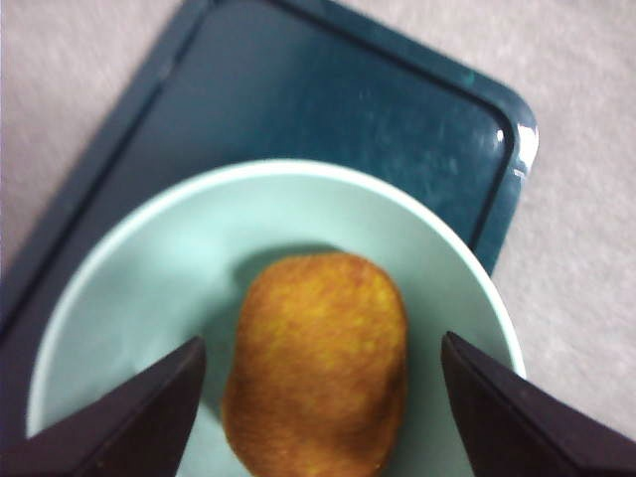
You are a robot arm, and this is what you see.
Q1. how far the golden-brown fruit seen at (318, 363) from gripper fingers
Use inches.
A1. 0.5 in.

